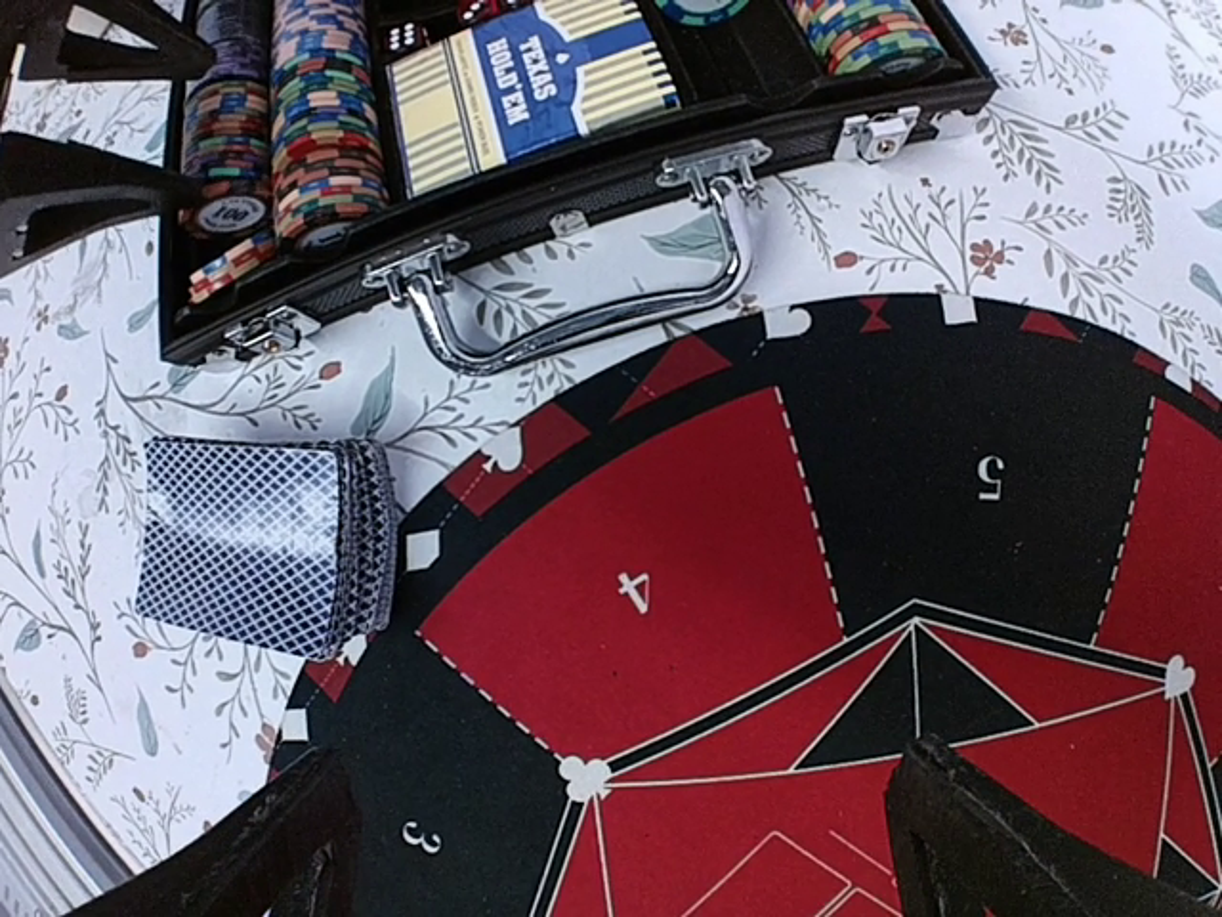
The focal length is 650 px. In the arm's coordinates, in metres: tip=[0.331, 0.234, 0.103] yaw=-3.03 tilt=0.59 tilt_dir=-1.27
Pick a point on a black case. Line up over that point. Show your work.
Black case: pixel (749, 75)
Spot straight below the gripper: (661, 674)
Error right in the picture: about 0.039 m
Error up in the picture: about 0.197 m
Picture right, in the arm's axes = (cos(yaw), sin(yaw)) = (cos(-3.03), sin(-3.03)) = (-0.994, -0.111)
Picture up, in the arm's axes = (-sin(yaw), cos(yaw)) = (0.111, -0.994)
Move = error right * picture right + error up * picture up = 0.039 * (-0.994, -0.111) + 0.197 * (0.111, -0.994) = (-0.017, -0.200) m
Goal = tip + move = (0.331, 0.234) + (-0.017, -0.200) = (0.314, 0.034) m
Length of the move = sqrt((-0.017)^2 + (-0.200)^2) = 0.201 m
Lined up already (within 0.02 m)? 0.201 >= 0.02, so no
